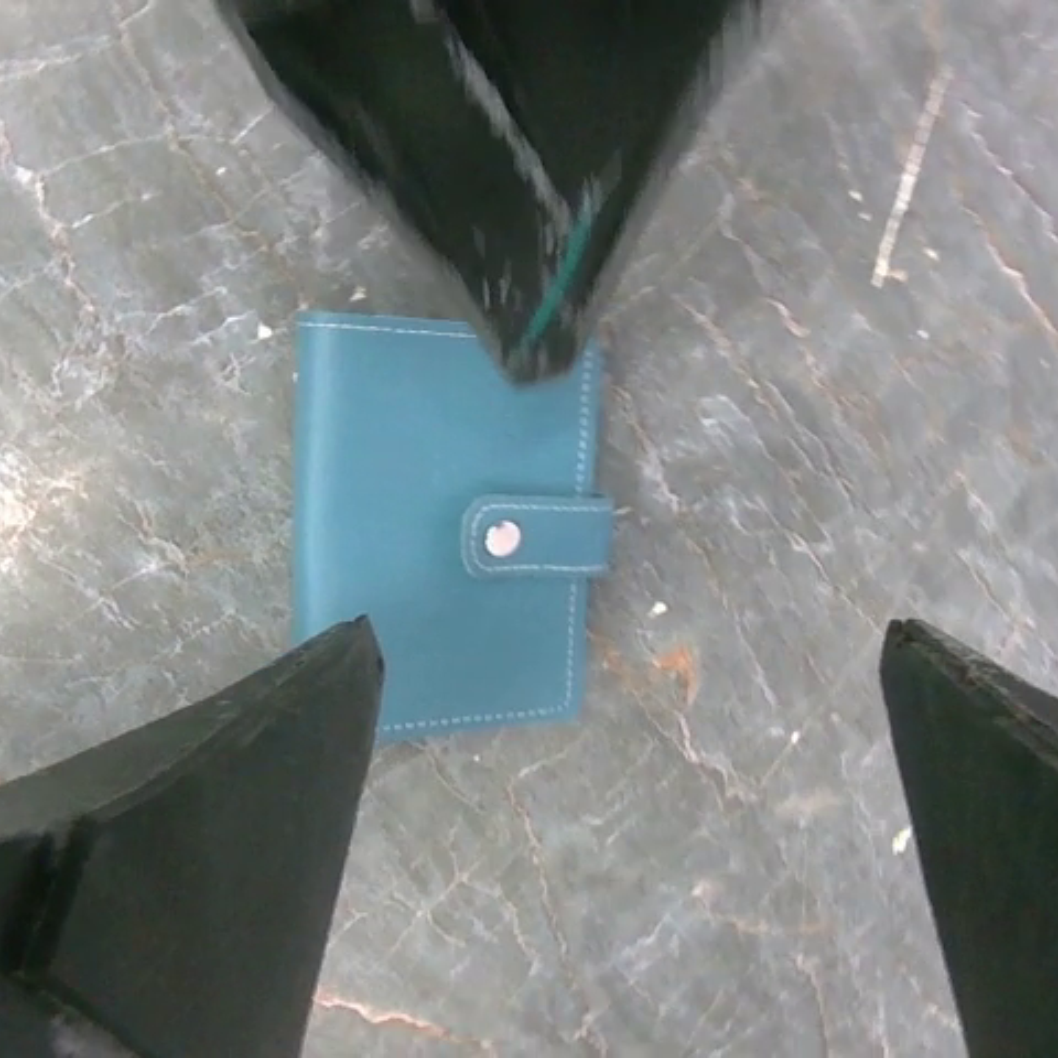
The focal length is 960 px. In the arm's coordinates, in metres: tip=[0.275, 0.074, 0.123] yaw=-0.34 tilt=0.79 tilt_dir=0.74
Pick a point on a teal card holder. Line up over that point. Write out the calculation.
Teal card holder: pixel (452, 516)
Where the gripper would land: (462, 525)
Offset right in the image ≈ -0.002 m
Offset up in the image ≈ 0.002 m
Image right, in the arm's axes = (cos(yaw), sin(yaw)) = (cos(-0.34), sin(-0.34)) = (0.943, -0.333)
Image up, in the arm's axes = (-sin(yaw), cos(yaw)) = (0.333, 0.943)
Move = offset right × image right + offset up × image up = -0.002 × (0.943, -0.333) + 0.002 × (0.333, 0.943) = (-0.001, 0.003) m
New position = tip + move = (0.275, 0.074) + (-0.001, 0.003) = (0.274, 0.077) m
Length of the move = √((-0.001)² + 0.003²) = 0.003 m
Lined up before the move (within 0.02 m)? 0.003 < 0.02, so yes
